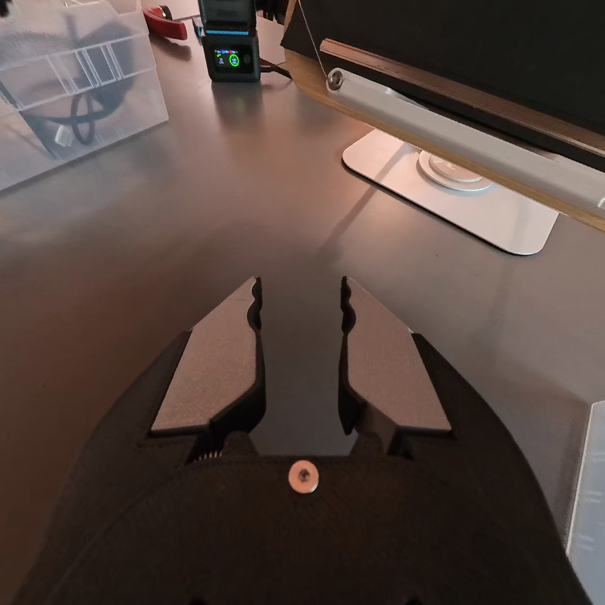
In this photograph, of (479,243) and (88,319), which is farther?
(479,243)

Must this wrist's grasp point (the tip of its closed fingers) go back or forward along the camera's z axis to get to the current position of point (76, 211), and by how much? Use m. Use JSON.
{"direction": "forward", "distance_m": 0.080}

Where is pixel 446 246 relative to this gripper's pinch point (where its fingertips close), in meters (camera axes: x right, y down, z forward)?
(0.135, -0.038, 0.084)

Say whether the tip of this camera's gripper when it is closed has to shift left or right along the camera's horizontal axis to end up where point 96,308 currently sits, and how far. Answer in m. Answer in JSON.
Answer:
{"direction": "left", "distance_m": 0.150}

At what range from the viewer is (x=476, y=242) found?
9.54 inches

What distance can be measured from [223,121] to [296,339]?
311mm

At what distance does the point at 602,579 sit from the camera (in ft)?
0.404

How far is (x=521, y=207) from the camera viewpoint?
0.266m

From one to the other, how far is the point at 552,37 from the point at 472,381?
0.656 ft

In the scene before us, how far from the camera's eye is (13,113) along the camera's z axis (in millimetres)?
215

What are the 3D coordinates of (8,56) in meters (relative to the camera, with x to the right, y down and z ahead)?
(-0.225, -0.188, 0.194)

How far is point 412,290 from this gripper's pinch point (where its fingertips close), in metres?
0.108

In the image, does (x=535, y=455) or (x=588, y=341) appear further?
(x=588, y=341)

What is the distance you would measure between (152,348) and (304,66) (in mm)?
249

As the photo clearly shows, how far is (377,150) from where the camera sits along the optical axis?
0.306m

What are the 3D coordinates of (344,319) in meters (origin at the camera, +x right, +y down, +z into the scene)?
(0.019, 0.008, 0.114)

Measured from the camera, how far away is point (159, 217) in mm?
235

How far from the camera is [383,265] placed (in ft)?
0.729

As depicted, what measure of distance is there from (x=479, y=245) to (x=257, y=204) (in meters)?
0.216

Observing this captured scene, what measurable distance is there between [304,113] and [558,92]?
0.945 ft

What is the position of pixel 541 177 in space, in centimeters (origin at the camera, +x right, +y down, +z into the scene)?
(13.9, -7.3, 14.8)

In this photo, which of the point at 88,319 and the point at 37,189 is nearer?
the point at 88,319

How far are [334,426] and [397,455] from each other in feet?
0.319

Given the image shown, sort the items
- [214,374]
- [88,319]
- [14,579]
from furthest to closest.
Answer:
[88,319] → [14,579] → [214,374]

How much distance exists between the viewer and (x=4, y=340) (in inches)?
6.68

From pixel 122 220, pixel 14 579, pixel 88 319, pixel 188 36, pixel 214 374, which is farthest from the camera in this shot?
pixel 188 36

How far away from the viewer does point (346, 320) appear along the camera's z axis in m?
0.110
